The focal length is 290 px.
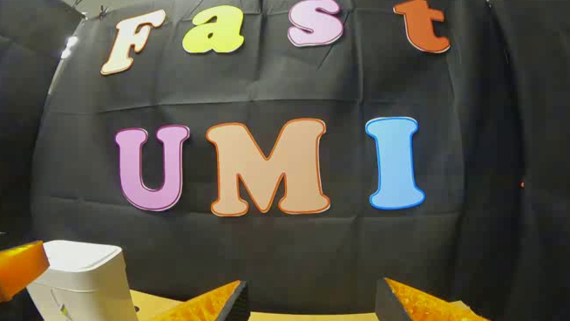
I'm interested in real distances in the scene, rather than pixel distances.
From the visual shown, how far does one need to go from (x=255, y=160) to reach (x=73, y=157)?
0.73 metres

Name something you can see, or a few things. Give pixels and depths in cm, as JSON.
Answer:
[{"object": "bin", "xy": [84, 295], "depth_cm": 32.2}]

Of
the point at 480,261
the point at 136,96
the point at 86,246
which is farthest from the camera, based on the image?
the point at 136,96

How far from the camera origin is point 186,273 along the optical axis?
801mm

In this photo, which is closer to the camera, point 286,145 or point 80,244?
point 80,244

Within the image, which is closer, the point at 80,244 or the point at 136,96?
the point at 80,244

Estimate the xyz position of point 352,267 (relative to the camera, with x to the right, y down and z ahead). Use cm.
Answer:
(19.2, 34.5, 75.6)

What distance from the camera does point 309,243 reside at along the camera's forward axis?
0.78 meters

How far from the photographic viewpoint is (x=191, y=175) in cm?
84.5

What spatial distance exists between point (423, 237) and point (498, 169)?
14.77 inches

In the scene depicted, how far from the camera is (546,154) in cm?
65.5

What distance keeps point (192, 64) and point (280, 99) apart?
363 millimetres

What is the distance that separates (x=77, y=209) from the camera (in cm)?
82.9

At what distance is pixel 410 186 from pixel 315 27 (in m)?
0.67

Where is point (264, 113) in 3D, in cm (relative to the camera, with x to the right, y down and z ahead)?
(-6.2, -16.0, 85.2)

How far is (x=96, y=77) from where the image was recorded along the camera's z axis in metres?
0.95

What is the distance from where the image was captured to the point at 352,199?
31.02 inches

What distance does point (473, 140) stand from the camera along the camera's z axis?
2.537 feet
